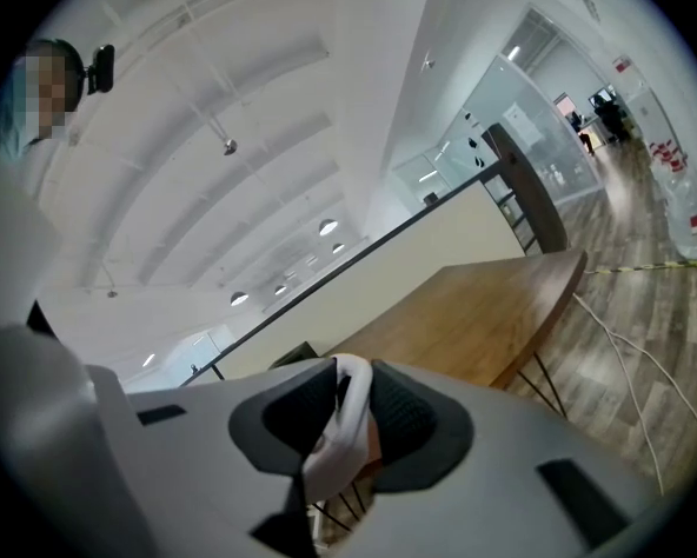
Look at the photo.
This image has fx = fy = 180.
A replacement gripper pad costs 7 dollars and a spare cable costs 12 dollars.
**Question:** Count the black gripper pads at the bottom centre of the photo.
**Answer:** two

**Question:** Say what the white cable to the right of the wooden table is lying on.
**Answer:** the floor

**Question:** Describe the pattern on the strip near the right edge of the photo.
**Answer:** yellow and black stripes

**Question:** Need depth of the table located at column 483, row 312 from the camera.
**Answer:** 0.30 metres

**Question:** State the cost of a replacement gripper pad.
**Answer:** A replacement gripper pad costs 7 dollars.

